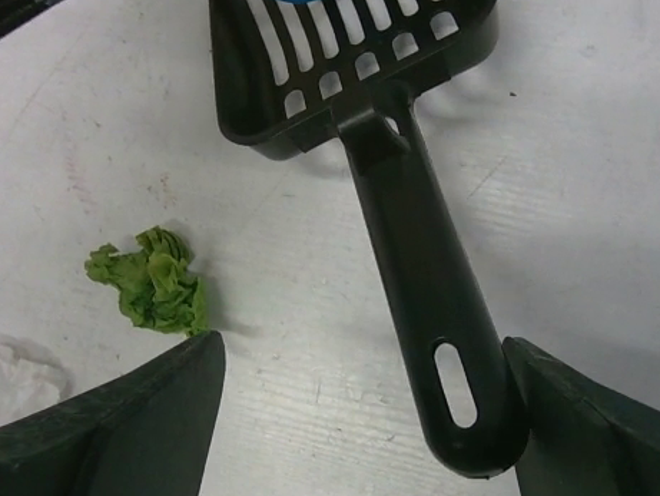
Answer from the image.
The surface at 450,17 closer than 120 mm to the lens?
No
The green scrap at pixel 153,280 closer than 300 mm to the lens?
Yes
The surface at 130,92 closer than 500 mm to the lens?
Yes
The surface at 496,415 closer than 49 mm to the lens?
No
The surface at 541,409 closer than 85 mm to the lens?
No
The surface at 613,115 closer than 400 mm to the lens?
Yes
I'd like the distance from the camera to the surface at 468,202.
About 217 mm from the camera.
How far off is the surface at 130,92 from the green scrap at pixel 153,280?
Somewhere around 92 mm.
